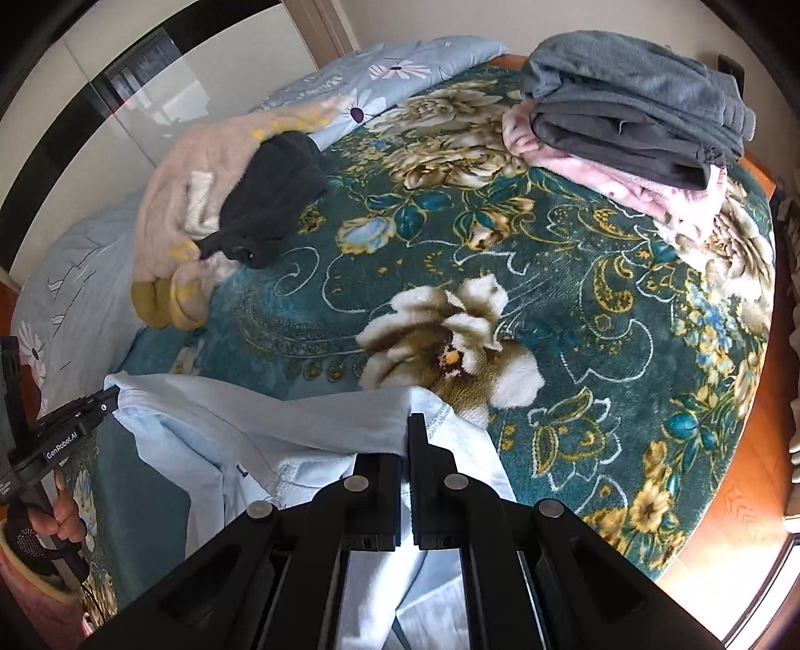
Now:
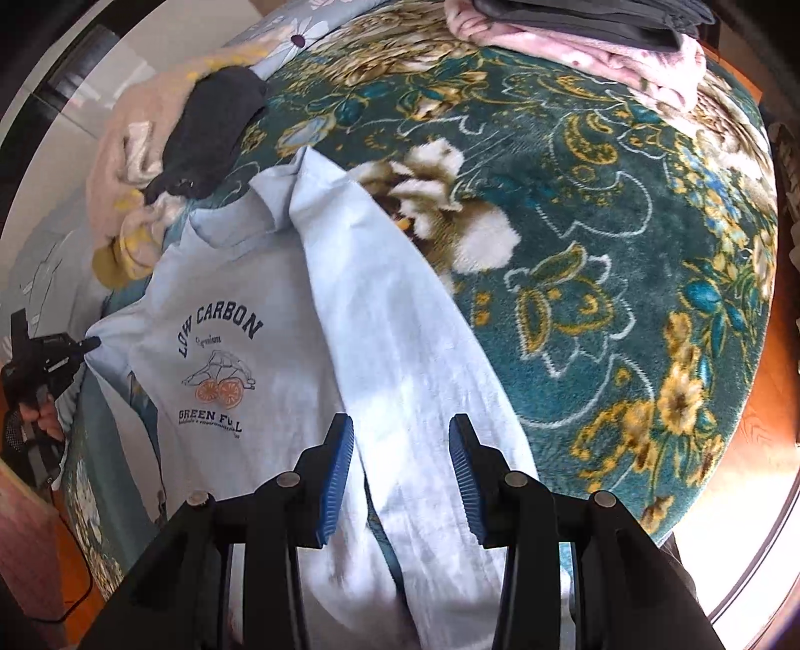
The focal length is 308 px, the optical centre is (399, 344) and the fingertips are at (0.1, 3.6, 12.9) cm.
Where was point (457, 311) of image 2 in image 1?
[488, 441]
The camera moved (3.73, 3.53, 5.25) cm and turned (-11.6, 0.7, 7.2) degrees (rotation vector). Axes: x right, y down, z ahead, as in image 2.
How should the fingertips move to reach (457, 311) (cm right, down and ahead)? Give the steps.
Match in image 1: (488, 441)
Lens distortion: too large to triangulate
Estimated depth ≈ 16.4 cm
Right of the camera = (x - centre x) · depth / focal length = (457 - 399) · 16.4 / 308 = 3.1 cm
Down from the camera = (y - centre y) · depth / focal length = (311 - 344) · 16.4 / 308 = -1.8 cm
From the fingertips = (right, down, depth) - fingertips = (3.1, -1.8, 16.4) - (0.1, 3.6, 12.9) = (3.0, -5.4, 3.5) cm
Between the fingers? no
